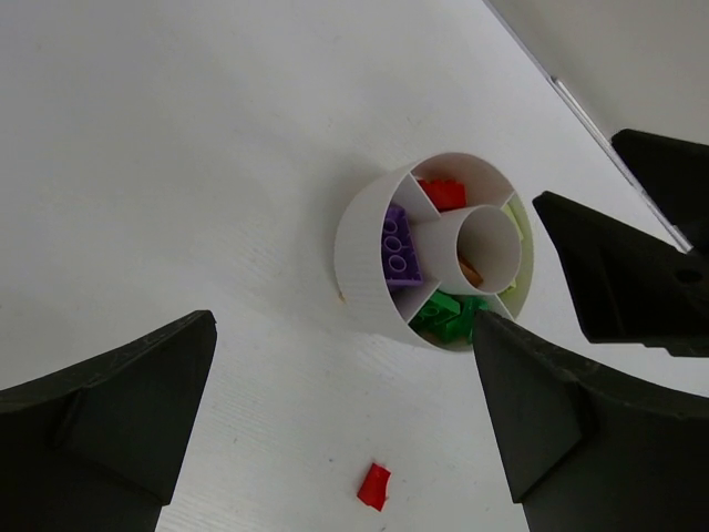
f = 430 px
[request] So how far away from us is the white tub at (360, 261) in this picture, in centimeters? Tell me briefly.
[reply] The depth of the white tub at (360, 261) is 30 cm.
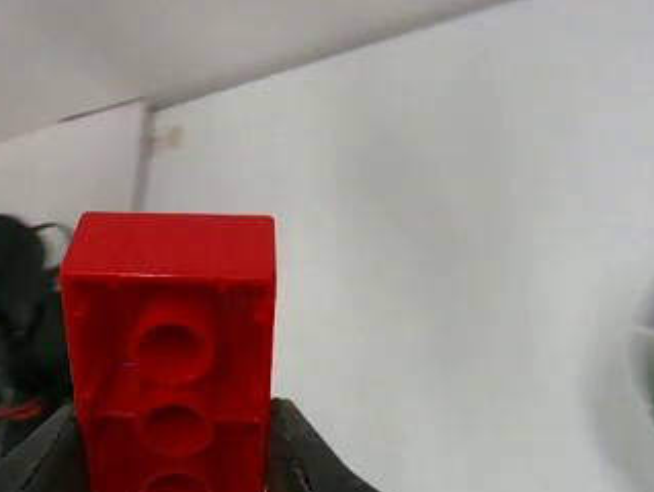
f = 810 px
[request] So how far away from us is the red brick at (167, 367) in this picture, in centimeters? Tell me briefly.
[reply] The depth of the red brick at (167, 367) is 12 cm.
